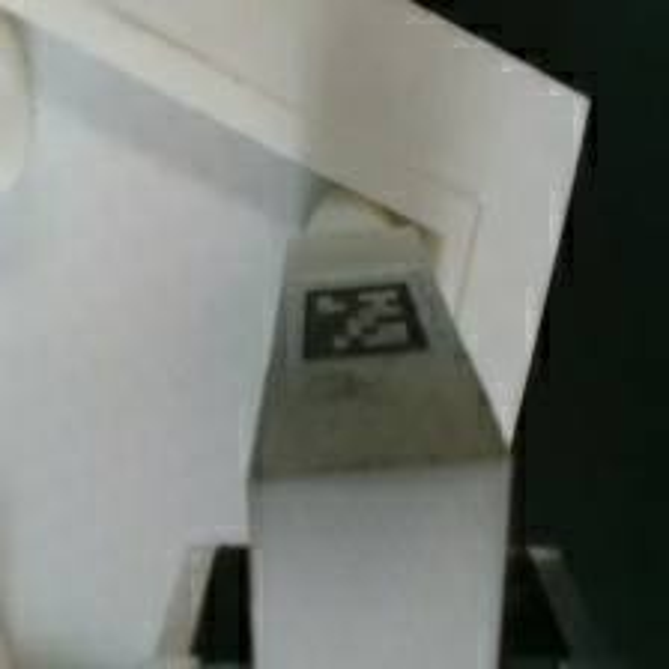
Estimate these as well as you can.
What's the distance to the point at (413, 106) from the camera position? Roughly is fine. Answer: Estimated at 11 centimeters.
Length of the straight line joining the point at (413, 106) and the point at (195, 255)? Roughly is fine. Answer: Around 7 centimeters.
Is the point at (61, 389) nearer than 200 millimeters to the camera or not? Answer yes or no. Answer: Yes.
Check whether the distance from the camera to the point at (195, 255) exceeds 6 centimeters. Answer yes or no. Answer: Yes.
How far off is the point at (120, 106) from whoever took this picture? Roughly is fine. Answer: Depth: 14 centimeters.
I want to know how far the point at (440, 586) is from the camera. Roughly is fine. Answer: It's about 7 centimeters away.
